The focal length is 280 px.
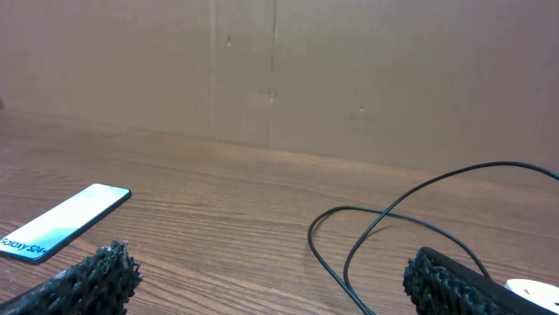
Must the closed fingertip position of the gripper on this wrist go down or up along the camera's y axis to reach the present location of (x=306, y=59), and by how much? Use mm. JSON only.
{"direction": "up", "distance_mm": 230}

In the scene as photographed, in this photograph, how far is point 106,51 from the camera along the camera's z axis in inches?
26.51

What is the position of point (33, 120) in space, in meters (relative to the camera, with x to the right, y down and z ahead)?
(-0.655, -0.096, 0.755)

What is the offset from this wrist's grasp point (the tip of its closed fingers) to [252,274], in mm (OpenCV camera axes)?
(-27, 100, 229)

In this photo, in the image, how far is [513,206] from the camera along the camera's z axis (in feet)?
1.571

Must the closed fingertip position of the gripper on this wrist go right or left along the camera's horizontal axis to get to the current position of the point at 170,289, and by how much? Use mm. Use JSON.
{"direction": "left", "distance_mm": 113}

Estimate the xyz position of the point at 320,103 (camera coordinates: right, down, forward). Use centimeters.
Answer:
(9.2, -11.0, 59.4)

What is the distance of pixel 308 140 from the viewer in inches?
24.75

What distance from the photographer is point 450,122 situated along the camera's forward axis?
0.546 m

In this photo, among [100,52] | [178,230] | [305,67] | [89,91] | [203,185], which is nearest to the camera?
[178,230]

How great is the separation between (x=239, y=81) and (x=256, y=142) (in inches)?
5.53

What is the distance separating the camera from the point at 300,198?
1.548 feet

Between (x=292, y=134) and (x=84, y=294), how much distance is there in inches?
22.64

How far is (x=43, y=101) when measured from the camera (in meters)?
0.777

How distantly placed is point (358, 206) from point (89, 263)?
1.390 ft

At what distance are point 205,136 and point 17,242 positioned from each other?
40.6 cm

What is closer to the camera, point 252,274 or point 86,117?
point 252,274

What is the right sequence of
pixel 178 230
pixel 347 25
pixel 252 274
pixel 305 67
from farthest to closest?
pixel 305 67
pixel 347 25
pixel 178 230
pixel 252 274

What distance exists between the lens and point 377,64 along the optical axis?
0.541 meters

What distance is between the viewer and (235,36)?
588 millimetres

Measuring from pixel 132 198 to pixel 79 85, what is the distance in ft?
1.543

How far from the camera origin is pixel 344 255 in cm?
35.8

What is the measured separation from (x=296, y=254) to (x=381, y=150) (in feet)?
1.113

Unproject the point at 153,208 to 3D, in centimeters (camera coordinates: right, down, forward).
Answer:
(-18.7, 7.9, 42.8)

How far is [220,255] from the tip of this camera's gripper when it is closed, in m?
0.277

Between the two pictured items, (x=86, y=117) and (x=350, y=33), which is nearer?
(x=350, y=33)

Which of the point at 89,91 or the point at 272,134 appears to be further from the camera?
the point at 89,91
